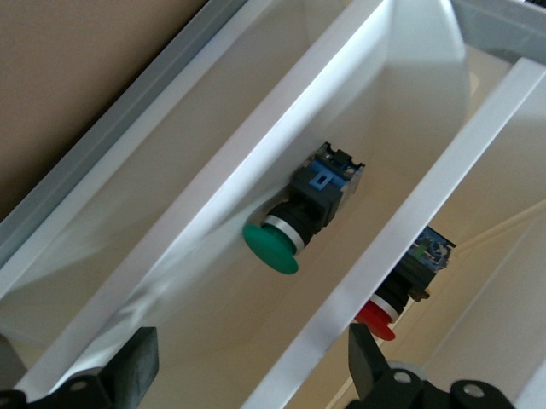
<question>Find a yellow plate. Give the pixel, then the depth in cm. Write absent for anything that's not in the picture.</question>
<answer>absent</answer>
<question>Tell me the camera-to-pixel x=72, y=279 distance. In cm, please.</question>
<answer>17.1 cm.</answer>
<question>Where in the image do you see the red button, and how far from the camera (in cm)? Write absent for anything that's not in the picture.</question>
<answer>x=375, y=317, 23.0 cm</answer>
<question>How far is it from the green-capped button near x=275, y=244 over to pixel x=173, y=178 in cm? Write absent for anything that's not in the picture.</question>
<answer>6.6 cm.</answer>
